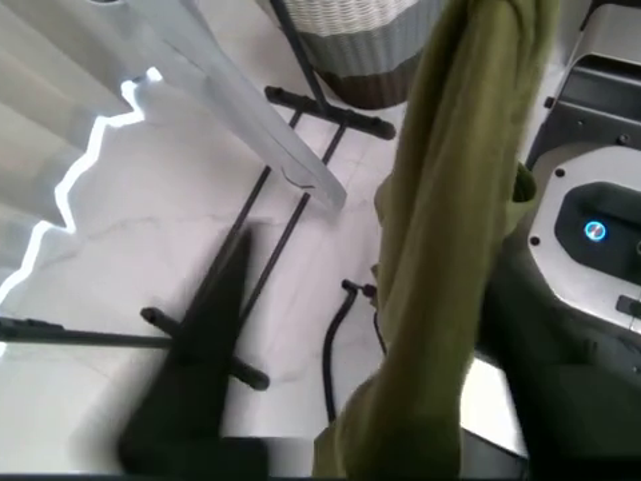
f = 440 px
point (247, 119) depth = 24.1 inches.
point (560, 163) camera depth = 13.8 inches.
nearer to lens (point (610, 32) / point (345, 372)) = Point (610, 32).
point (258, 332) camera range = 43.9 inches.
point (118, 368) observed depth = 46.5 inches.
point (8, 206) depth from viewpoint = 47.8 inches.
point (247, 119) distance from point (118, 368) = 35.1 inches.
